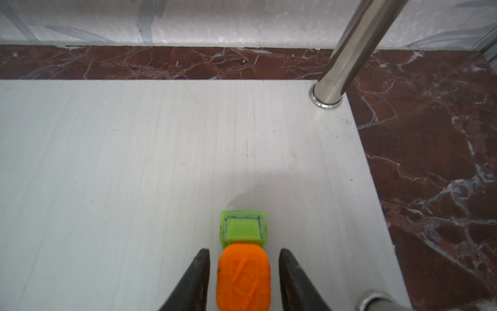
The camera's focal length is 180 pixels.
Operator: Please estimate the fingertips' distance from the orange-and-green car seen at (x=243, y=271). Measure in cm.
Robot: 1.4cm.
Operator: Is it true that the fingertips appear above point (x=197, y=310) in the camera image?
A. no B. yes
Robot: B.
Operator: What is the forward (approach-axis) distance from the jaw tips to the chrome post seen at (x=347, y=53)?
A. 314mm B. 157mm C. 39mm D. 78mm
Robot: D.
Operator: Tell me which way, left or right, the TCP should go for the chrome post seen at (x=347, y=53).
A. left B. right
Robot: B.
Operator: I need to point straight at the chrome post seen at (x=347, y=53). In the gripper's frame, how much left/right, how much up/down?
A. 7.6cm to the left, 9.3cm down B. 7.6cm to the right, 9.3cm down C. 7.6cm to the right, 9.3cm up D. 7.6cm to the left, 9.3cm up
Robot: C.
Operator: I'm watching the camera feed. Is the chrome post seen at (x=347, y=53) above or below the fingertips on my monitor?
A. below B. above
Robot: B.
